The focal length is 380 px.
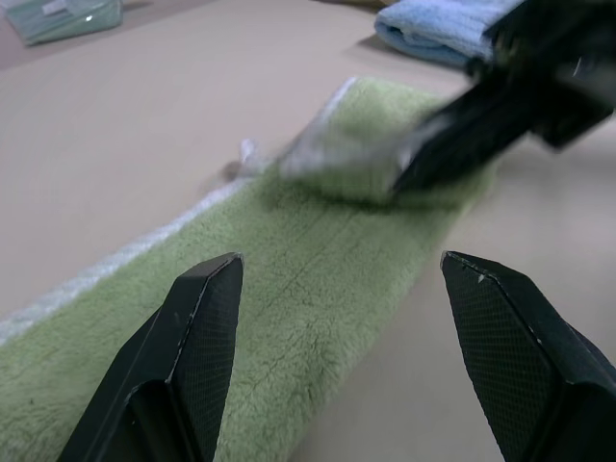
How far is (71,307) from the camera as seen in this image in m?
0.156

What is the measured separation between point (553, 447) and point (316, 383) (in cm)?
8.4

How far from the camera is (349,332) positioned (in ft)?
0.487

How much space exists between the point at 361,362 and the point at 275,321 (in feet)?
0.119

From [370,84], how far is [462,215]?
0.351ft

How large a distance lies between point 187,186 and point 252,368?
0.127 metres

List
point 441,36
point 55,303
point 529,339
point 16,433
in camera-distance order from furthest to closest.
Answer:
point 441,36 → point 55,303 → point 16,433 → point 529,339

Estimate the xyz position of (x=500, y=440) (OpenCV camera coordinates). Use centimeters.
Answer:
(3.8, 4.1, 7.4)

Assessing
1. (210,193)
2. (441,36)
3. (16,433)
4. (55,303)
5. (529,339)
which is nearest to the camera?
(529,339)

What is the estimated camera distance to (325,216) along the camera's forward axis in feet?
0.645

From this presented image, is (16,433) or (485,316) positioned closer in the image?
(485,316)

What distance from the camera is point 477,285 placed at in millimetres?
83

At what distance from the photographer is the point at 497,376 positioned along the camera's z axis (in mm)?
75

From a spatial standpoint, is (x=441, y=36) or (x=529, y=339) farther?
(x=441, y=36)

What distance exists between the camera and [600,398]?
0.183ft

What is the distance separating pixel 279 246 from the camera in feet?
0.593

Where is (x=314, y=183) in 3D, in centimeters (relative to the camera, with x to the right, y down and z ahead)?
(0.3, -2.7, 20.8)

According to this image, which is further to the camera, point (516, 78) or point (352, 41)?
point (352, 41)

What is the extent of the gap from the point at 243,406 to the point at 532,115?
0.165m

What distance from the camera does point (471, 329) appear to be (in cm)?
8.8

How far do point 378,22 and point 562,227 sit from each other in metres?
0.299

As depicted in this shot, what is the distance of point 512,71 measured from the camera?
16.0 cm

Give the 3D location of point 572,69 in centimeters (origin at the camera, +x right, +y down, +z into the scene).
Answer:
(10.3, -6.4, 14.7)
